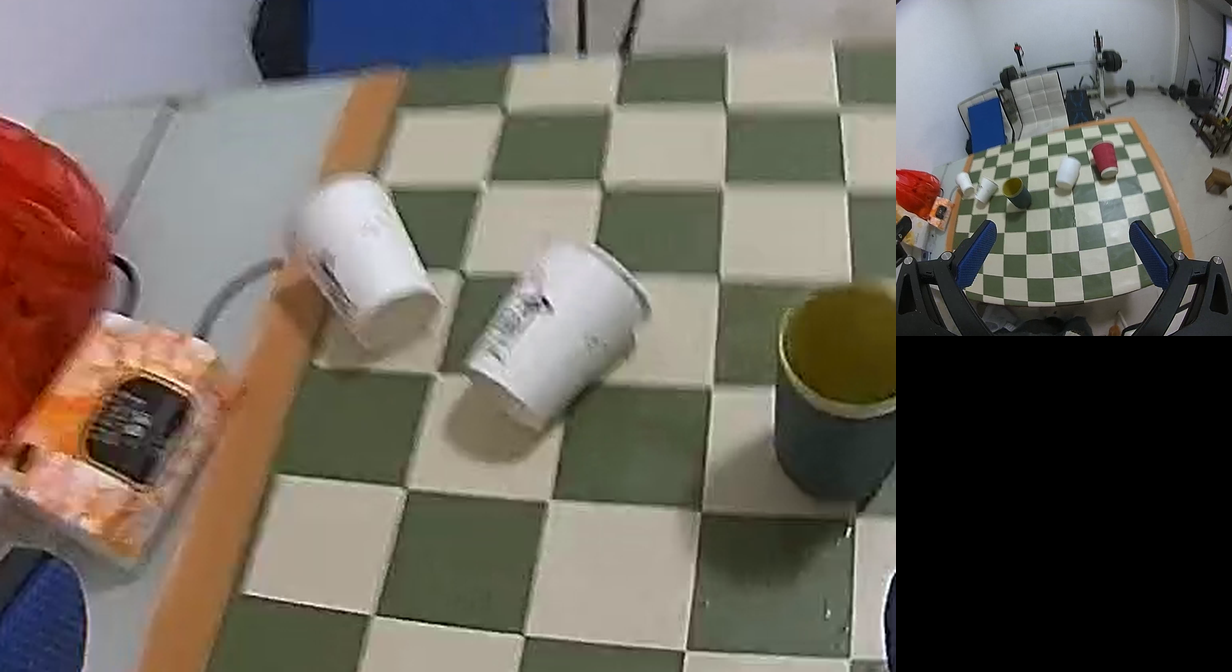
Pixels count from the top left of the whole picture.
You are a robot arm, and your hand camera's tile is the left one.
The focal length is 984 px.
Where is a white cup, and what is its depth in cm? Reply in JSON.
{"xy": [365, 259], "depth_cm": 56.5}
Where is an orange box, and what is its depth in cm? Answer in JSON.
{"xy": [131, 421], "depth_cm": 53.1}
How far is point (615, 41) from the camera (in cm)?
131.1
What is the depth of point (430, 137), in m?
0.707
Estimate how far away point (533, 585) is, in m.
0.478
